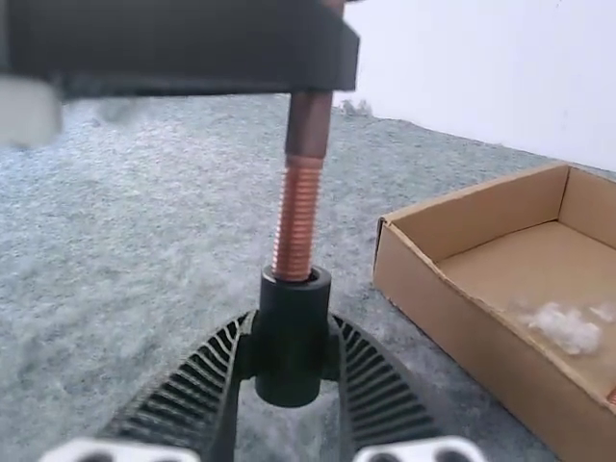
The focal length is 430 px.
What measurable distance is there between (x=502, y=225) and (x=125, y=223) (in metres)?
0.255

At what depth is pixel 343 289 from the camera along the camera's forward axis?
0.812 ft

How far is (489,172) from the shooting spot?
0.418 m

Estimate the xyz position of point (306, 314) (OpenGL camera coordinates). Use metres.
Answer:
(-0.003, -0.022, -0.114)

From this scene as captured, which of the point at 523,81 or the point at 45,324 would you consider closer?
the point at 45,324

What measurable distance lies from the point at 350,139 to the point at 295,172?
0.399 metres

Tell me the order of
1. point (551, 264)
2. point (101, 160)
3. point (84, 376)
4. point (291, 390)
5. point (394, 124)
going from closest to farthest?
1. point (291, 390)
2. point (84, 376)
3. point (551, 264)
4. point (101, 160)
5. point (394, 124)

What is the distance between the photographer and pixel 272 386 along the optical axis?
12.0 cm

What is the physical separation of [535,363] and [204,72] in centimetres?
15.1

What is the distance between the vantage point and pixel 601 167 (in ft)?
1.375

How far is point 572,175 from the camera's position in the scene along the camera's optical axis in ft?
0.973

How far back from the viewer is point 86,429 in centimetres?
16.4

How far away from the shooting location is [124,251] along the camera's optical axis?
0.270 m

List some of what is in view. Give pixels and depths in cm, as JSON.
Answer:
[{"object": "black sleeve", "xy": [291, 337], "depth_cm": 11.5}]

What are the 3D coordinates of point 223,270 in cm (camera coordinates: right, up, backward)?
(-5.5, -2.3, -25.5)

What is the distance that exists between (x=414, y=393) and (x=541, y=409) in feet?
0.330

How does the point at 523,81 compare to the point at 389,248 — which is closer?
the point at 389,248

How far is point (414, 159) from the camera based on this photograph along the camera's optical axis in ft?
1.458
